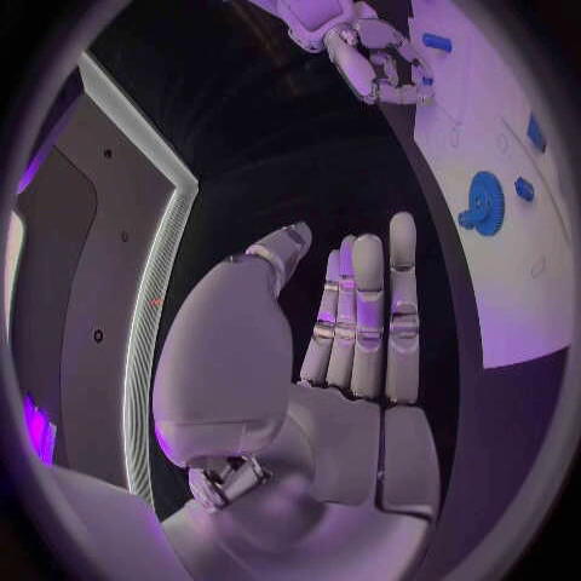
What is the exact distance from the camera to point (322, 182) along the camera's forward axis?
0.735m

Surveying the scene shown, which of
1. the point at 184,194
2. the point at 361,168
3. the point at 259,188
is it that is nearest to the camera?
the point at 361,168

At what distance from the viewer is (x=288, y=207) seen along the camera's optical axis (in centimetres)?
78.9

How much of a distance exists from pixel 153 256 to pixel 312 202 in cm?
136.5

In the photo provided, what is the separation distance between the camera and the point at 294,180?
81.6 cm

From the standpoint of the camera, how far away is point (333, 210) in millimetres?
673

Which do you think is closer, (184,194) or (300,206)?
(300,206)

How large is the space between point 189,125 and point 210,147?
254 millimetres

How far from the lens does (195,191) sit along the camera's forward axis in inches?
55.63

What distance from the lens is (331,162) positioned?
738 millimetres

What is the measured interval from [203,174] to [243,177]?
74.8cm

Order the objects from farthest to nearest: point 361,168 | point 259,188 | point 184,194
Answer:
point 184,194
point 259,188
point 361,168

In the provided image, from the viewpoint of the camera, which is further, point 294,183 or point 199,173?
point 199,173

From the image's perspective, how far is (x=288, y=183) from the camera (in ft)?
2.726

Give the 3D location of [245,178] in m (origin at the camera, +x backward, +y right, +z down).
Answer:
(-1.033, -0.337, -0.638)

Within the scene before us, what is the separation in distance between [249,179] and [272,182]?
227mm

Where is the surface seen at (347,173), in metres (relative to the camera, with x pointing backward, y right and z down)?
(-0.681, 0.267, -0.449)

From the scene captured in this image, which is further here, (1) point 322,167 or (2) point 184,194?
(2) point 184,194

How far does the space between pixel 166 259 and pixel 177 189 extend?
0.583 metres

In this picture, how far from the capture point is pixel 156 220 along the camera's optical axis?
1.143m

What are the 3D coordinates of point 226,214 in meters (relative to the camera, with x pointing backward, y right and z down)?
(-1.015, -0.445, -0.412)

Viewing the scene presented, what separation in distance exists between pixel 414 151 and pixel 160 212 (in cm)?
179.2

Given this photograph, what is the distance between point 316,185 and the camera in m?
0.746
